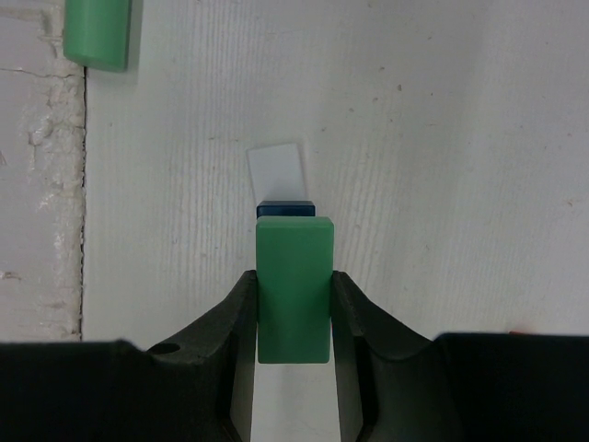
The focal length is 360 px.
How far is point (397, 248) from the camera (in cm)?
22.7
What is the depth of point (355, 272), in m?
0.228
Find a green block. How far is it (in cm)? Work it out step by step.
Position in the image: (293, 244)
Edge pixels: (294, 216), (294, 363)
Size in pixels = 363 - 216 = 147 px
Actual size ~ 5.6 cm
Distance from the camera = focal length * actual size / size in pixels = 360 * 5.6 / 147 = 13.7 cm
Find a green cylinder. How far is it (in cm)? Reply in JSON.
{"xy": [97, 23], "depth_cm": 18.2}
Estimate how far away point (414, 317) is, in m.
0.233
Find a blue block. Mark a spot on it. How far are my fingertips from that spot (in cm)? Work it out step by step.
Where the fingertips would meet: at (298, 270), depth ~ 14.9 cm
Blue block: at (269, 207), depth ~ 18.6 cm
Forward = object depth - fingertip depth = 18.6 - 14.9 = 3.7 cm
Right of the fingertips ~ -1.5 cm
Down from the fingertips ~ -2.8 cm
Total distance = sqrt(forward**2 + right**2 + down**2) = sqrt(3.7**2 + (-1.5)**2 + (-2.8)**2) = 4.9 cm
